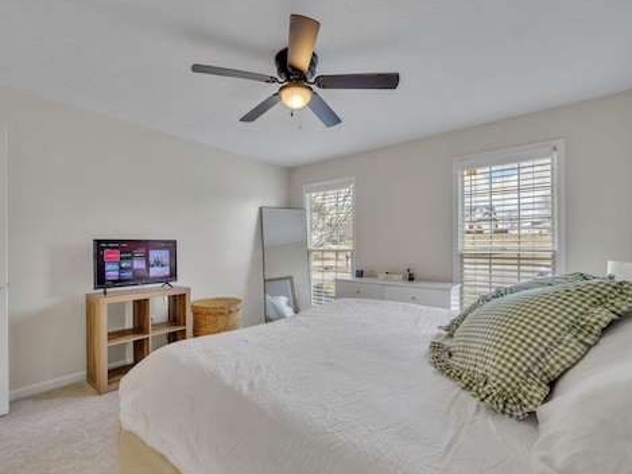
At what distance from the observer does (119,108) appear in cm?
286

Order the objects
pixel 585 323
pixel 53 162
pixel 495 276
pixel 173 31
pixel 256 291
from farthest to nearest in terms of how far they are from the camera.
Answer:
pixel 256 291, pixel 495 276, pixel 53 162, pixel 173 31, pixel 585 323

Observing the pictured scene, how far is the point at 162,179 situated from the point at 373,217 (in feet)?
8.49

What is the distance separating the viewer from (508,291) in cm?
157

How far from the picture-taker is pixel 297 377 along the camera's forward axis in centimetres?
123

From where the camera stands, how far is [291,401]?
1035 mm

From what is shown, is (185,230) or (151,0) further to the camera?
(185,230)

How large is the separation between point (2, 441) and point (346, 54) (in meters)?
3.38

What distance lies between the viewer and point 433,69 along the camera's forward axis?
2304mm

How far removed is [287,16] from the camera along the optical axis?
5.81 ft

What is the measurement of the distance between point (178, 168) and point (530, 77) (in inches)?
135

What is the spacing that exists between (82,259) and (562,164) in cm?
448

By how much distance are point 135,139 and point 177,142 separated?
47cm

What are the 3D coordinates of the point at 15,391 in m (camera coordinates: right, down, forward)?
(-2.48, 1.27, 2.45)

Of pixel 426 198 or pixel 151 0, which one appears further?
pixel 426 198

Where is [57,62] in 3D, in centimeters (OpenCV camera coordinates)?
(-179, -120, 215)

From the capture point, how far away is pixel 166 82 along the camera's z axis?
7.94ft

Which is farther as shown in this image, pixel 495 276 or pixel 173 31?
pixel 495 276

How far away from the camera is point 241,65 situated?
7.24 ft

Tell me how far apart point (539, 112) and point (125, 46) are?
11.3ft

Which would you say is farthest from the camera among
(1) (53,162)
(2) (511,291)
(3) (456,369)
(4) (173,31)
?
(1) (53,162)

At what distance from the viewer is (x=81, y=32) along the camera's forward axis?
186 cm

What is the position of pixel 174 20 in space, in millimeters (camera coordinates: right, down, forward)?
(-797, -1205, 1781)
